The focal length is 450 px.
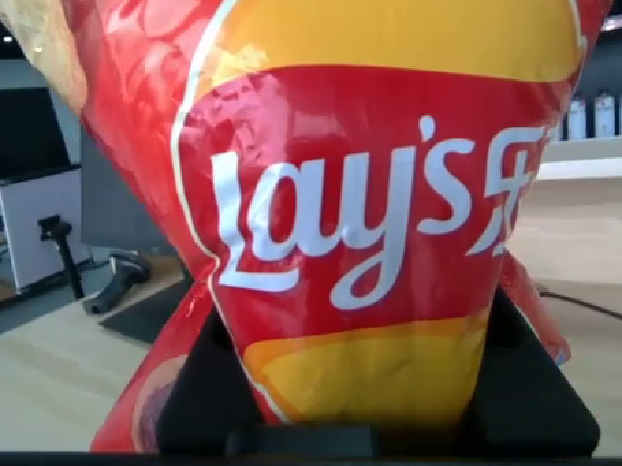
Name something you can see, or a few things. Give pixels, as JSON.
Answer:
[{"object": "chip bag", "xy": [362, 217]}]

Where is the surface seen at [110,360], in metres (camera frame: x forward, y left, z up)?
(0.557, 0.252, -0.159)

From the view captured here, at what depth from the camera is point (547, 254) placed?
0.514m

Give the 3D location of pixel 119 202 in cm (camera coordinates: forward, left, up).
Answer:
(66.8, 28.7, 4.5)

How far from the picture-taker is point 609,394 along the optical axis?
0.337 meters

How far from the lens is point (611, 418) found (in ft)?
1.030

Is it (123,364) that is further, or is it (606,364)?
(123,364)

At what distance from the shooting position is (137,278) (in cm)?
78.7

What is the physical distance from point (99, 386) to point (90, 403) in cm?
3.3

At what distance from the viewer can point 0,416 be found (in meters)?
0.487

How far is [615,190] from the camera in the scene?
0.448 metres

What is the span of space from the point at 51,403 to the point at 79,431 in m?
0.088

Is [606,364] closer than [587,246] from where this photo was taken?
Yes

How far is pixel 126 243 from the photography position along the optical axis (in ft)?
2.124

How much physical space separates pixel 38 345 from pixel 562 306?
2.285ft

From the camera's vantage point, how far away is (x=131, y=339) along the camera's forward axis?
59.7 centimetres

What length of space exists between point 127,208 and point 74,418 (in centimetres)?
30.1
